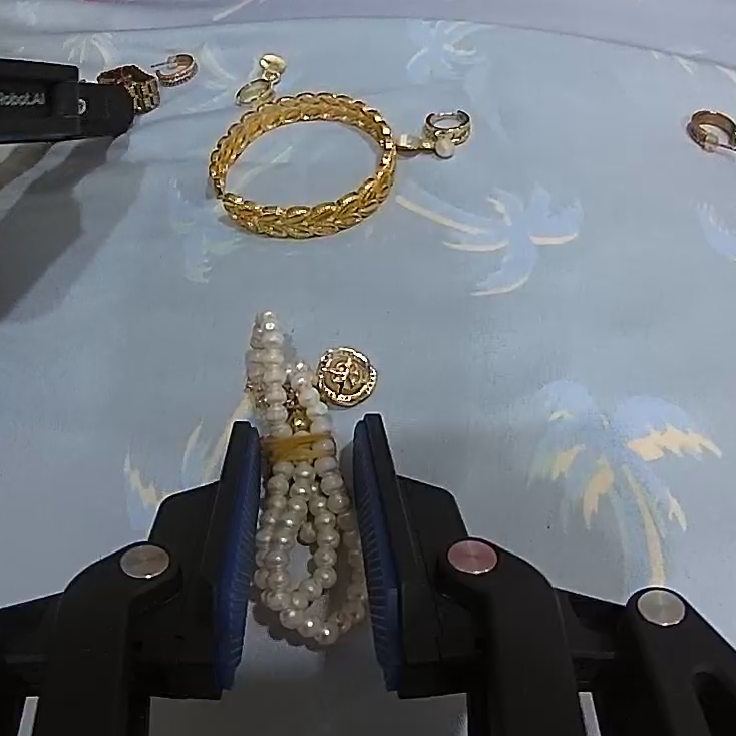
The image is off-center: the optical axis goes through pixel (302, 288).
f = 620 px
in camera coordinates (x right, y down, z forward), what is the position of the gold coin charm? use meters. (0.009, 0.020, 0.140)
